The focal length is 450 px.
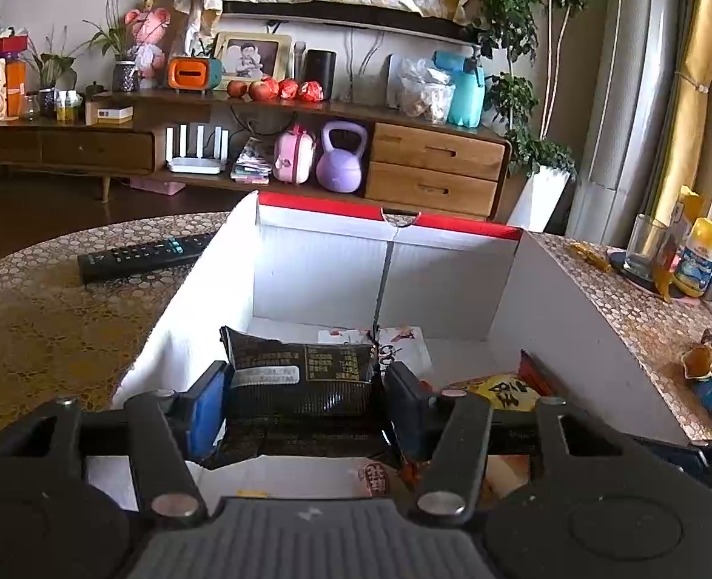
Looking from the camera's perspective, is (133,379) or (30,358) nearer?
(133,379)

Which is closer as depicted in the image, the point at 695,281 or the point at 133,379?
the point at 133,379

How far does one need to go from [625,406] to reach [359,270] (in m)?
0.208

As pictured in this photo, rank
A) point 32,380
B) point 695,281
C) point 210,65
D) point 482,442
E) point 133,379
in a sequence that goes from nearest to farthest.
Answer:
point 482,442 → point 133,379 → point 32,380 → point 695,281 → point 210,65

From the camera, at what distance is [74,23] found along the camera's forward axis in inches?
59.87

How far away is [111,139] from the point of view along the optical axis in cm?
150.6

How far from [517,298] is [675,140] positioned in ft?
4.975

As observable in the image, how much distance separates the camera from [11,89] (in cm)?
151.4

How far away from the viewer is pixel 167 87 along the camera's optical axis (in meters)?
1.597

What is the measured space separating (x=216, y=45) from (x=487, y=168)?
1203 mm

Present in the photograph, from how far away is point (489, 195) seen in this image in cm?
159.8

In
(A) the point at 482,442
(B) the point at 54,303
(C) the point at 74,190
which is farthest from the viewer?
(C) the point at 74,190

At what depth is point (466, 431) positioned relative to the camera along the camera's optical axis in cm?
8.8

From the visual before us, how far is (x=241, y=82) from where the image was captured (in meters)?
1.497

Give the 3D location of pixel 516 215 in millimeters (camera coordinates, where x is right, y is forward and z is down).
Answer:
(611, 1636, -273)

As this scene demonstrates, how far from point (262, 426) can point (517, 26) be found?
169.7 centimetres

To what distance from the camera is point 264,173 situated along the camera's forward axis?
160.8cm

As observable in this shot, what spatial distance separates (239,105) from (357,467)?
152.3 cm

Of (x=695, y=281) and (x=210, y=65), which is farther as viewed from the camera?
(x=210, y=65)

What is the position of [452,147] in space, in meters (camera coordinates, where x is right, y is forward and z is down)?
(0.346, 1.517, -0.491)

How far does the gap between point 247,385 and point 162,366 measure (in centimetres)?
5.2

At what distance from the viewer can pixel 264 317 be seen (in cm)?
35.6

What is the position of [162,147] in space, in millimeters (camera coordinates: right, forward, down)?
(-740, 1584, -545)
